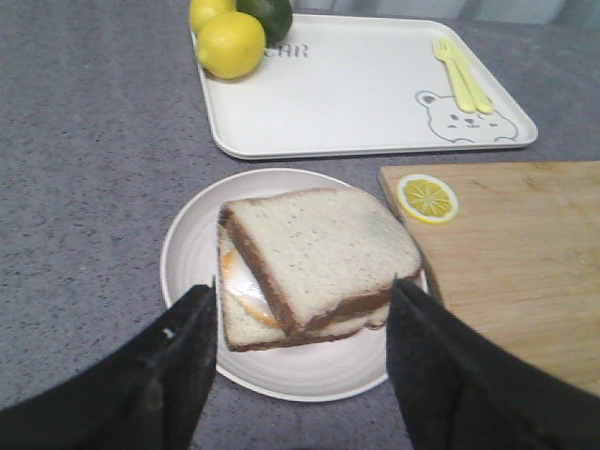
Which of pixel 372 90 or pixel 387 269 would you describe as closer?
pixel 387 269

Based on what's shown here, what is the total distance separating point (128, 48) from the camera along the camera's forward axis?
1.736 ft

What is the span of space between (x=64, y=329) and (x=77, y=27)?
0.38 metres

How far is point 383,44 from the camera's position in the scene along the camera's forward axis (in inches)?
24.75

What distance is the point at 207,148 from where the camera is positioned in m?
0.45

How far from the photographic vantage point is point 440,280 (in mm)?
370

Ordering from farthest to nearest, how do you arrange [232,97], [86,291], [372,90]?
1. [372,90]
2. [232,97]
3. [86,291]

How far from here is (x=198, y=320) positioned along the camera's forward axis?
9.7cm

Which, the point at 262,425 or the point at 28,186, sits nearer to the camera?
the point at 262,425

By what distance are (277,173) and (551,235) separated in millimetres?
258

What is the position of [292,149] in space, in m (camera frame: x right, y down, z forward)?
(-0.009, -0.055, 0.461)

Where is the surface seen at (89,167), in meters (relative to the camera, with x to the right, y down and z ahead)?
(-0.185, -0.032, 0.405)

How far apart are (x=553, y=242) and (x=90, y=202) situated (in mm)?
406

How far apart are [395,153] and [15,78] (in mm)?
393

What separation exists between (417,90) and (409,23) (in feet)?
0.50

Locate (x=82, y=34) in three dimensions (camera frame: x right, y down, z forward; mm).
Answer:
(-250, -195, 532)

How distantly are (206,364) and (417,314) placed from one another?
0.158 feet

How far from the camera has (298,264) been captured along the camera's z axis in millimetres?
308

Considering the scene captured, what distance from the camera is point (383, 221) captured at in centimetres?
37.0

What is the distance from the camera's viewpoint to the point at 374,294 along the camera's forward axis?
1.022ft

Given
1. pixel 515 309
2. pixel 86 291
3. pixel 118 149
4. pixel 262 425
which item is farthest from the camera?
pixel 118 149

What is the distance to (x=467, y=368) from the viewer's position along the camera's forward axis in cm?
7.8

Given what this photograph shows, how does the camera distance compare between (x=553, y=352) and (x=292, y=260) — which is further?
(x=553, y=352)
